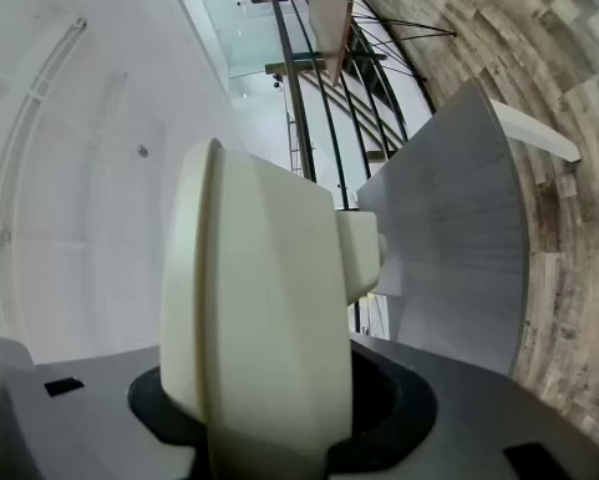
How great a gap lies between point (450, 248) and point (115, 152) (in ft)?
12.196

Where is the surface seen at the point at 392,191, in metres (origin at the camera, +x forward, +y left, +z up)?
(0.661, -0.350, 0.180)

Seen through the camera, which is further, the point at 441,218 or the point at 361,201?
the point at 361,201

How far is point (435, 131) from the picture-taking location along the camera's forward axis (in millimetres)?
383

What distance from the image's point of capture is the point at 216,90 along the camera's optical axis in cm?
290.4

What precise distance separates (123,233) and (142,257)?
1.848ft

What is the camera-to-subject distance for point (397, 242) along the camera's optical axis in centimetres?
66.5

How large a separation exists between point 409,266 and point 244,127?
5.215 meters

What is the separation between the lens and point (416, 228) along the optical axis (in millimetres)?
540

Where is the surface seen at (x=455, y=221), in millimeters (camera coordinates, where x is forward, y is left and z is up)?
(377, -364, 43)

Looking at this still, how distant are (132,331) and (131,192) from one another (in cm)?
226.2

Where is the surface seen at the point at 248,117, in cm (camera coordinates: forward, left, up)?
(419.9, 125.3, 314.1)

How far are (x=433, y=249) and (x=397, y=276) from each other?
0.788ft

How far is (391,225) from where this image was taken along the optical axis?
70.2 centimetres

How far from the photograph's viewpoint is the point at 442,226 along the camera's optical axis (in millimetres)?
422

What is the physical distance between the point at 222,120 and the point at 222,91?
852mm

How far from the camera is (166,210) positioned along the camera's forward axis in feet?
10.779

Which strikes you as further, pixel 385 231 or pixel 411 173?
pixel 385 231

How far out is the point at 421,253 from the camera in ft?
1.721

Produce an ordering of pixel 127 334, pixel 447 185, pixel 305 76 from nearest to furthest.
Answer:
pixel 447 185 < pixel 127 334 < pixel 305 76

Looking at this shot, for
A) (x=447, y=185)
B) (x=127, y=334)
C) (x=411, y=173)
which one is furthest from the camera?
(x=127, y=334)

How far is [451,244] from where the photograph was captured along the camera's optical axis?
0.396 meters
